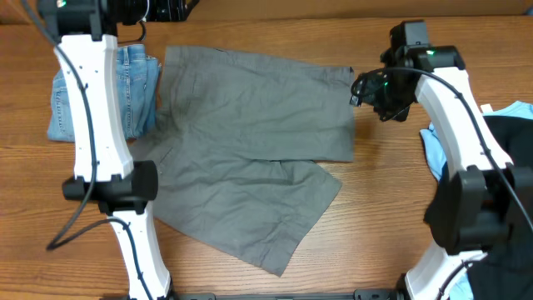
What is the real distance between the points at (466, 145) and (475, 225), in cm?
10.0
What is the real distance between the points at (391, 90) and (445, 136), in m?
0.193
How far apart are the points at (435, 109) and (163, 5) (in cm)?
43.8
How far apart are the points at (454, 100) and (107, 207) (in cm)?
52.3
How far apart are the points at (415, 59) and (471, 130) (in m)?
0.148
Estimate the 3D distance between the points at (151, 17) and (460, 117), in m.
0.479
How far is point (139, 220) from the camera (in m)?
0.589
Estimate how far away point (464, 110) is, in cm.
51.4
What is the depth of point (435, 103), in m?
0.548
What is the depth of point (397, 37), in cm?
67.0
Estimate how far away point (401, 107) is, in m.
0.757
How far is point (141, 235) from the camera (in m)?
0.605
